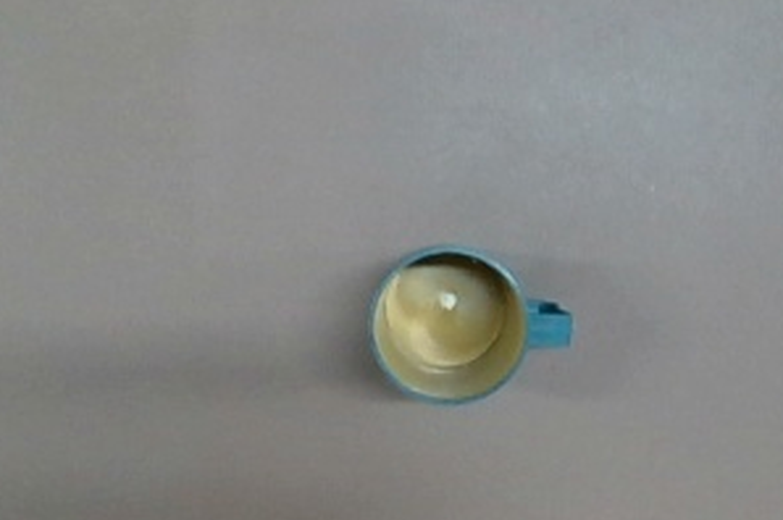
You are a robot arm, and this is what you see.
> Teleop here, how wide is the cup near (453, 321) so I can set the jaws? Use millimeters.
95 millimeters.
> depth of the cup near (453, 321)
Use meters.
0.601 meters.
